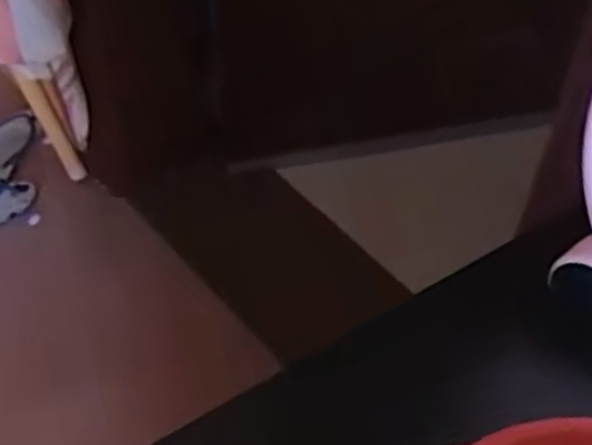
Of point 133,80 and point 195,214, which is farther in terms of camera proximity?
point 195,214

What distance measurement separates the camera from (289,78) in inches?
62.96

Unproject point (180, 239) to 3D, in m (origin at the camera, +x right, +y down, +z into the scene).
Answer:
(-0.241, 0.037, 1.722)

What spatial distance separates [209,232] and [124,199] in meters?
0.190

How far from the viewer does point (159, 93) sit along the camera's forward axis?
5.091ft

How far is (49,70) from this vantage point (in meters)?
1.329

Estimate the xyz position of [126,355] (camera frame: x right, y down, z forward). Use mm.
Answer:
(-313, 248, 1521)

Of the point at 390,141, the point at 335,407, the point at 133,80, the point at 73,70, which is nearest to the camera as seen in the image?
the point at 335,407

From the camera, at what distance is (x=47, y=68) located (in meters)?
1.319

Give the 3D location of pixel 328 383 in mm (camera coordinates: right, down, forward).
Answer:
(21, 105, 527)

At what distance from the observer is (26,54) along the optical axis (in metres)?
1.253

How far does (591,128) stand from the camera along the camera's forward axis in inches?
16.38

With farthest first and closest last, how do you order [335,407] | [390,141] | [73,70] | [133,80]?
[390,141] → [133,80] → [73,70] → [335,407]

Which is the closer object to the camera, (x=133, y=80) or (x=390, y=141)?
(x=133, y=80)

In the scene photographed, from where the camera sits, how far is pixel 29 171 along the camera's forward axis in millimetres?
1601

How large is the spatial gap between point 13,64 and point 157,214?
471mm

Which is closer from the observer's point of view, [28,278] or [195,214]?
[28,278]

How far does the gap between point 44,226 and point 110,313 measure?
20.8cm

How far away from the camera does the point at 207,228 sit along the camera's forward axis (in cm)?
170.7

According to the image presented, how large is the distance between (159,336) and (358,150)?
54.6 cm

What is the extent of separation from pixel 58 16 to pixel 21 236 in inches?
18.22

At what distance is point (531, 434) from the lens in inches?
15.18

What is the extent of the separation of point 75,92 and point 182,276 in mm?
391
